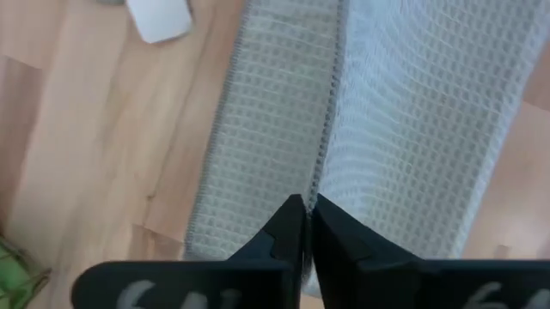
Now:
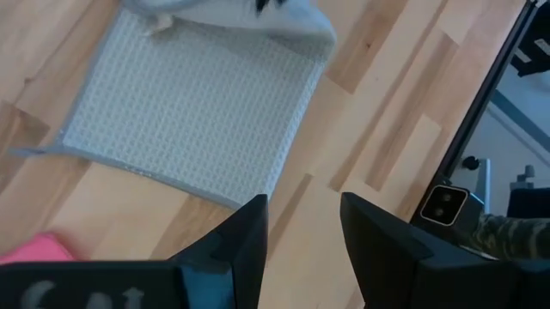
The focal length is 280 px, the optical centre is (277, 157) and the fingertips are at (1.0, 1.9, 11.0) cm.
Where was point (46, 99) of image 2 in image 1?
[171, 213]
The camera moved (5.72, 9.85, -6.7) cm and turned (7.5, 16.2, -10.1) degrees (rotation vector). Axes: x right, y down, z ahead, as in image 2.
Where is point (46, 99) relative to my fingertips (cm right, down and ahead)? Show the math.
Match in image 1: (171, 213)
Lens distortion: small
Corrected for the turn = (171, 213) rotated by (-7.5, -16.2, 10.1) degrees = (46, 234)
Shift in y = 234 − 99 = 135 px
Pixels from centre = 234 − 157 = 77 px
Depth = (focal length × move down − pixels from centre × move ahead) ÷ shift = (280 × 9.85 − 77 × (-6.7)) ÷ 135 = (2758 − (-515.9)) ÷ 135 = 3273.9 ÷ 135 = 24.3 cm
Right of the camera ≈ -20.4 cm
Down from the camera ≈ -5.2 cm
From the fingertips = (right, down, depth) − fingertips = (-20.4, -5.2, 24.3) − (1.0, 1.9, 11.0) = (-21.4, -7.1, 13.3) cm
If I closed now, would that point be between the fingertips? no
